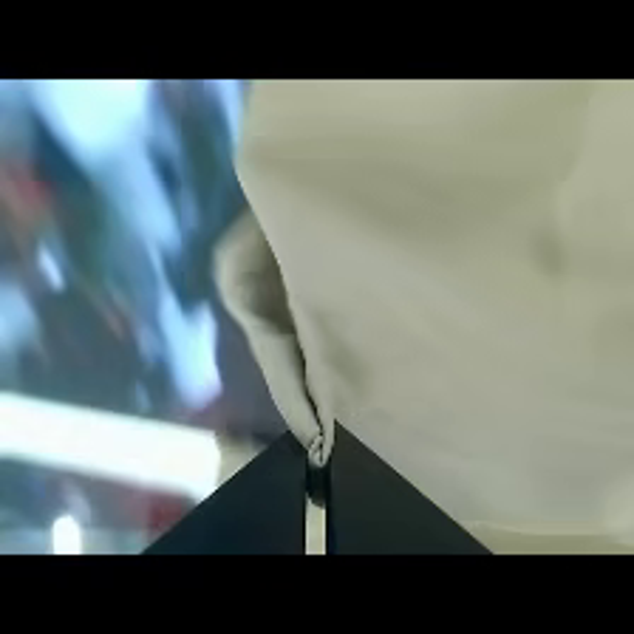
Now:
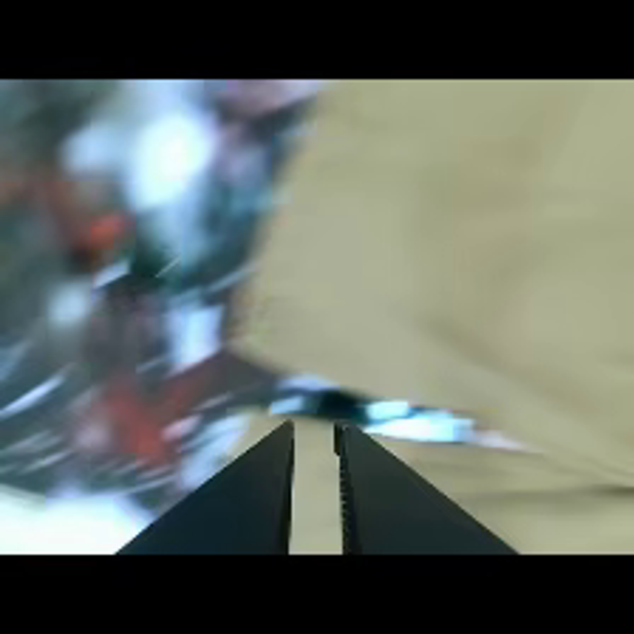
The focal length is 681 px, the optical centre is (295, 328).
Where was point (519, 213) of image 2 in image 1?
out of view
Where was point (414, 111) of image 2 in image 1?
out of view
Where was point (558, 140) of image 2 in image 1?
out of view
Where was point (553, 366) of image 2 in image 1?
out of view
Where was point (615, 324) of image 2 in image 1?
out of view
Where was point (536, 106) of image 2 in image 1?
out of view
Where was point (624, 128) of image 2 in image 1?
out of view
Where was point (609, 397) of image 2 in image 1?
out of view
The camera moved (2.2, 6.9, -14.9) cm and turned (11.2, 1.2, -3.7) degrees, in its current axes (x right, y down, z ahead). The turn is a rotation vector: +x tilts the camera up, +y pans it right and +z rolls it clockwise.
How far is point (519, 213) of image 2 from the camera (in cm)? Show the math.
Same point in image 1: out of view, so can't triangulate
Estimated depth ≈ 38.2 cm
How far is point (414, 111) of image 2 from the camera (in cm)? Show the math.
Same point in image 1: out of view, so can't triangulate
Estimated depth ≈ 38.9 cm
